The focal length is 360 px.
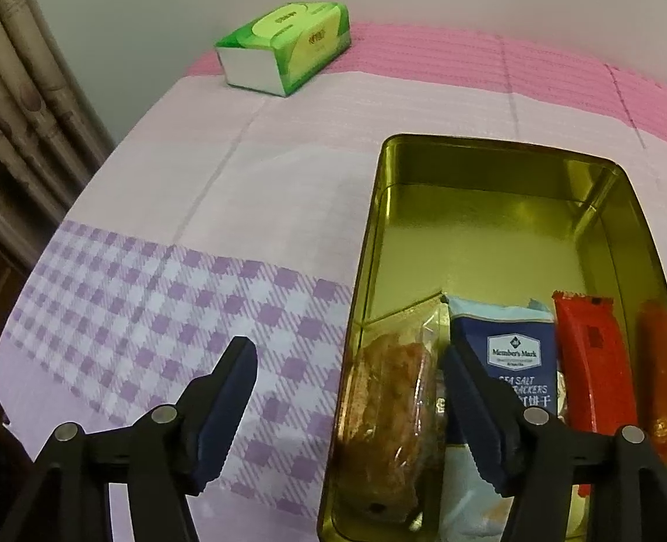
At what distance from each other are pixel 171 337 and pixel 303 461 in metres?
0.12

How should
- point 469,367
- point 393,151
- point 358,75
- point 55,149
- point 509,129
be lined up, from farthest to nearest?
point 55,149
point 358,75
point 509,129
point 393,151
point 469,367

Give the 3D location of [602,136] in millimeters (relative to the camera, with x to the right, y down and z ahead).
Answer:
(266, -130, 263)

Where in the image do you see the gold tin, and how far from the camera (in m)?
(493,216), 0.230 m

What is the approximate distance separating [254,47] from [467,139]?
0.24 m

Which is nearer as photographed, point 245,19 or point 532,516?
point 532,516

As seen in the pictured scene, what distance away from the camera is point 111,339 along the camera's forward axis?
225 mm

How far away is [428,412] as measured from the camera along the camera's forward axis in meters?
0.14

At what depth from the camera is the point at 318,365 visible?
0.20 meters

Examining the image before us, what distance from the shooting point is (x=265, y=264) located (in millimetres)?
234

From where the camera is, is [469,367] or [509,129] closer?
[469,367]

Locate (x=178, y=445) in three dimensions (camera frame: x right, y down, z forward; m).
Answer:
(-0.036, 0.040, 0.070)

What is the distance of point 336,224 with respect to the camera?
246mm

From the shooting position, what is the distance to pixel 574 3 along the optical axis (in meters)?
0.28

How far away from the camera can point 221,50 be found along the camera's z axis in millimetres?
330

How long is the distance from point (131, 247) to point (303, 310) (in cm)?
16.4

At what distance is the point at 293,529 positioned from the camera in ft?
0.49

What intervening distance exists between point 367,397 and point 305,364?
0.05 meters
